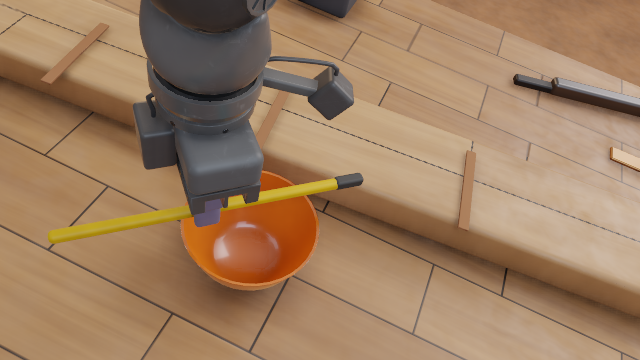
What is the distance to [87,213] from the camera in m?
0.51

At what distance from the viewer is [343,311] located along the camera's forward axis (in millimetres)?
500

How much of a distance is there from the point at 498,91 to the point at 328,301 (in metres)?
0.47

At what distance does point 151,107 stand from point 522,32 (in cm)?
251.2

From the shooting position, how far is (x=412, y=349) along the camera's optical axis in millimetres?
490

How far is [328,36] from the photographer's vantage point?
30.59 inches

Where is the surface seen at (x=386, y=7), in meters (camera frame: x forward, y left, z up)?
(0.861, -0.116, 0.301)

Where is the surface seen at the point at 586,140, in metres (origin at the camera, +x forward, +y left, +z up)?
(0.745, -0.403, 0.060)

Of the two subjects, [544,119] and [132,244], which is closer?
[132,244]

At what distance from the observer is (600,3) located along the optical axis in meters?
2.81

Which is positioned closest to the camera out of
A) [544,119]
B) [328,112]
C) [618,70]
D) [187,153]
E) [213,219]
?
[187,153]

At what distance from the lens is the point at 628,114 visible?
0.81m

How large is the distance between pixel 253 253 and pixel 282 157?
0.11 meters

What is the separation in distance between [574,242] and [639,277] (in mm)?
75

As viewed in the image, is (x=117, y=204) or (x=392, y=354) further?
(x=117, y=204)

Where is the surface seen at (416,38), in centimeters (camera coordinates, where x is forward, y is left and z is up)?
(82.1, -16.1, 23.6)

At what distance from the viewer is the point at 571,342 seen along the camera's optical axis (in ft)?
1.74

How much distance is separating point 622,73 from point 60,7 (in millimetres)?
2553

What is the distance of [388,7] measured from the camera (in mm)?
862

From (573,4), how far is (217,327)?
2949 mm

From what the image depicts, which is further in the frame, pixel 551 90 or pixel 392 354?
pixel 551 90

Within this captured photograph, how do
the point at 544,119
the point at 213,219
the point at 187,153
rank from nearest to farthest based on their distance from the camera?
the point at 187,153 < the point at 213,219 < the point at 544,119

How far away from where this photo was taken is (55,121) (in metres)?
0.57
